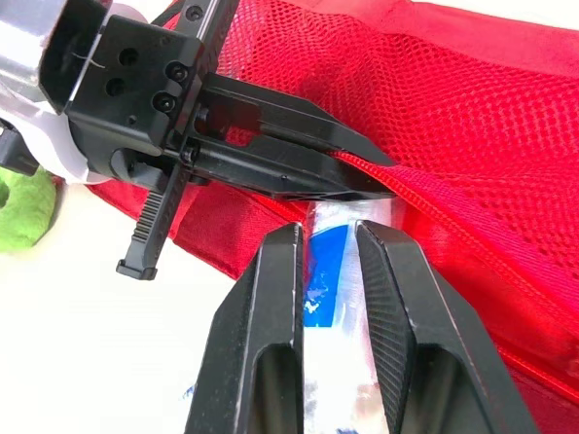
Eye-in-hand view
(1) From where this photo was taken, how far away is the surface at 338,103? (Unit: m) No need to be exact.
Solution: 0.18
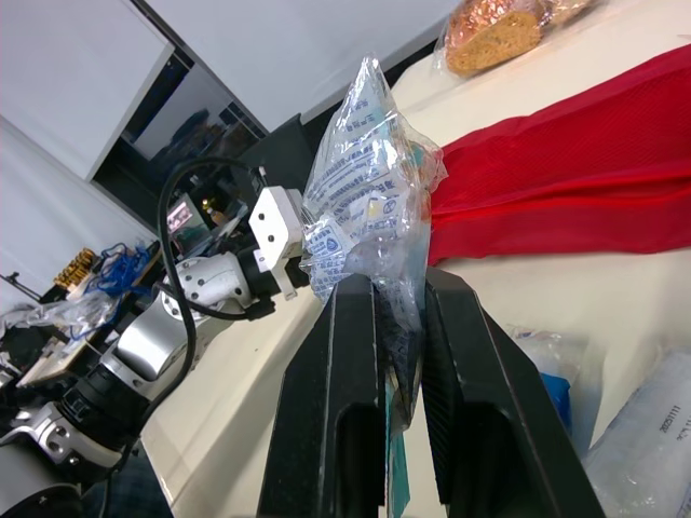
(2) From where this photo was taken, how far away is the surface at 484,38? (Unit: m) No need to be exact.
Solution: 0.55
